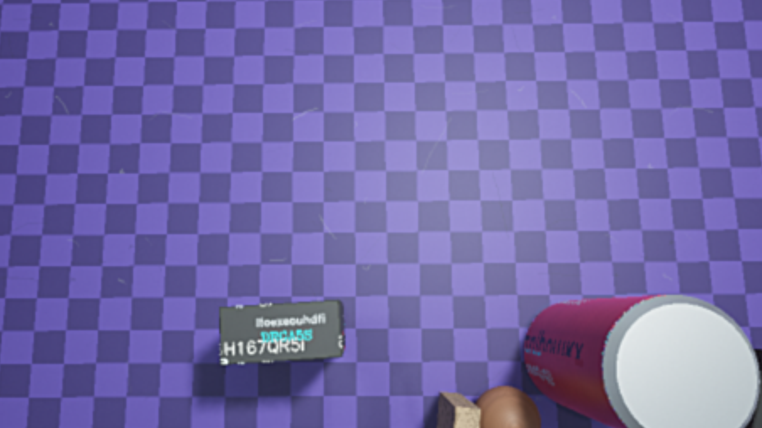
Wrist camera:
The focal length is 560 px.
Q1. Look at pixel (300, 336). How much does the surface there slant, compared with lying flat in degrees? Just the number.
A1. 0

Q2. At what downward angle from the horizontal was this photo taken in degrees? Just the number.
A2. 80

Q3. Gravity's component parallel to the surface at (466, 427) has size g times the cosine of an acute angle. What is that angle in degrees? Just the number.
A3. 90

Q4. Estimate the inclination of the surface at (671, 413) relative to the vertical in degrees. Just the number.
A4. 90

